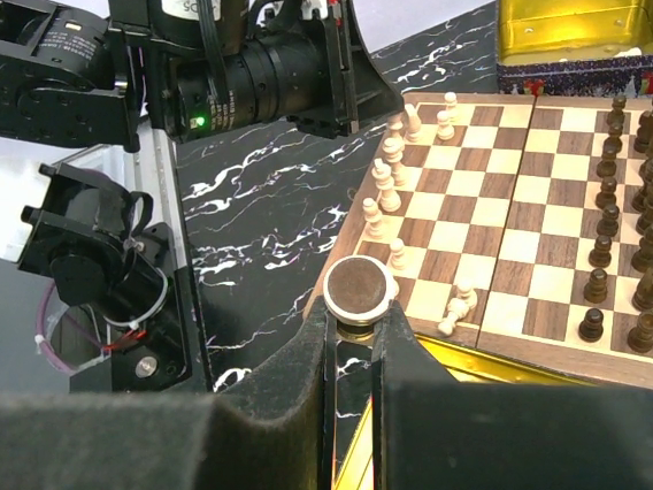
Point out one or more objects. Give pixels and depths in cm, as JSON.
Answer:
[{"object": "board", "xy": [498, 246], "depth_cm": 38.9}]

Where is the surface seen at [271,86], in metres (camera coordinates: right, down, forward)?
(-0.035, -0.103, 0.333)

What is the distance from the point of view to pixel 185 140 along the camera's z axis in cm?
32.8

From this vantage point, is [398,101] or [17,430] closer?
[17,430]

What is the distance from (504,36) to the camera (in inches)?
22.43

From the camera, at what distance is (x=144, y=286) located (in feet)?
1.52

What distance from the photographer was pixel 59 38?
29.6 centimetres

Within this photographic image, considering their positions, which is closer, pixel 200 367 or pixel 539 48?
pixel 200 367

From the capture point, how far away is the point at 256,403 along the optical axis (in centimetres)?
7.2

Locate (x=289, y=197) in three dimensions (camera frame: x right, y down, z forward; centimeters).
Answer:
(-3.8, -5.1, 54.1)

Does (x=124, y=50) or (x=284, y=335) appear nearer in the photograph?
(x=124, y=50)

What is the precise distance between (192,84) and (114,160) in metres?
0.43

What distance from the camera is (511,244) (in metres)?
0.39

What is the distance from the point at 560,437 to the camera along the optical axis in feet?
0.10

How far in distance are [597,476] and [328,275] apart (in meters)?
0.10

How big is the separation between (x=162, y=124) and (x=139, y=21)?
6.4 cm

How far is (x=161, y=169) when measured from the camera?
0.64 meters

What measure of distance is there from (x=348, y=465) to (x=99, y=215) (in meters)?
0.27
